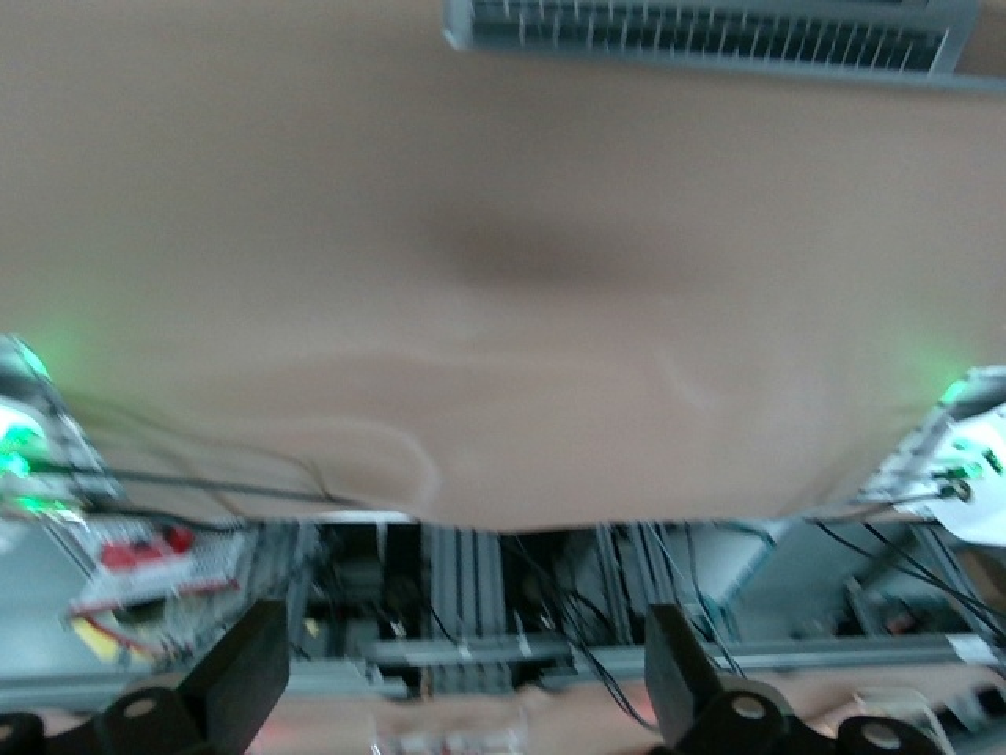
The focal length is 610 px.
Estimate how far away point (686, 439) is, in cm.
62.0
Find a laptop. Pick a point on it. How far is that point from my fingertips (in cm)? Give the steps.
Where the fingertips would meet: pixel (469, 614), depth ≈ 16.4 cm
Laptop: pixel (708, 33), depth ≈ 33.7 cm
Ahead = object depth - fingertip depth = 33.7 - 16.4 = 17.3 cm
Right of the fingertips ≈ 12.2 cm
Down from the fingertips ≈ -25.8 cm
Total distance = √(ahead² + right² + down²) = √(17.3² + 12.2² + (-25.8)²) = 33.4 cm
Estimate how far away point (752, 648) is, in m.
1.292
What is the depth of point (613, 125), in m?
0.384
